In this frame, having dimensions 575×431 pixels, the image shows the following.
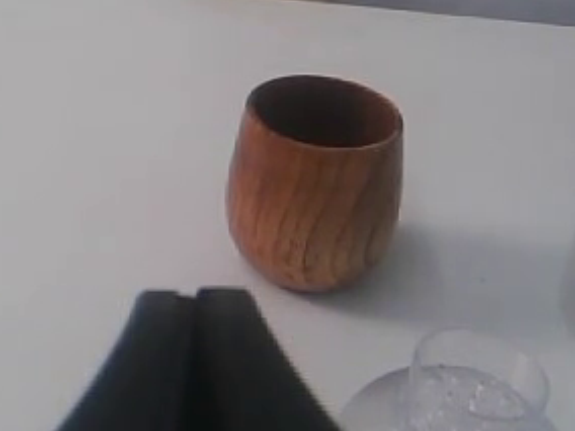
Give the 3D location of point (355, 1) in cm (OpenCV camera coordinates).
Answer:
(5.4, -16.7, 77.2)

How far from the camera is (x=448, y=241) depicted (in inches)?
19.44

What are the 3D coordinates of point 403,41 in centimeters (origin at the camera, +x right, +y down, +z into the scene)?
(8.2, -12.2, 70.0)

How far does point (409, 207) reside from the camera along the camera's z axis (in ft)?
1.693

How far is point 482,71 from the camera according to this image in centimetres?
67.1

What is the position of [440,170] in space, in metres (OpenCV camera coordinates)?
(0.082, -0.025, 0.552)

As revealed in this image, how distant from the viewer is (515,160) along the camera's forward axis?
1.871 ft

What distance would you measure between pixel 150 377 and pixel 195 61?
0.550 m

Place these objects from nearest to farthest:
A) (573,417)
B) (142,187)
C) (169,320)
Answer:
(169,320) → (573,417) → (142,187)

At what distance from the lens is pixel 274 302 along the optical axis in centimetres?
43.4

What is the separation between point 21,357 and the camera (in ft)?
1.278

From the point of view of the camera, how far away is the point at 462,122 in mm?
604

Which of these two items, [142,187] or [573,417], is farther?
[142,187]

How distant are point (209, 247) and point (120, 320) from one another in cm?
6.6

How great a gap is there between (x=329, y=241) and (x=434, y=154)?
173 millimetres

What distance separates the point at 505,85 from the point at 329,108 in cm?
24.8

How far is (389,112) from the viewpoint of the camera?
42.6cm

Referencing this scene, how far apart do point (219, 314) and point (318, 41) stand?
589 mm

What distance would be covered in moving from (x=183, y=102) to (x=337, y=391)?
0.240 m

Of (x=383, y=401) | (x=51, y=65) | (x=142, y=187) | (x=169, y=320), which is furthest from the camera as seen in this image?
(x=51, y=65)

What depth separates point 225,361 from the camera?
3.88 inches

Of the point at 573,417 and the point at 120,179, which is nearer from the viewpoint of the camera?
the point at 573,417

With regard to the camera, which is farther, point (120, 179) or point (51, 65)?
point (51, 65)
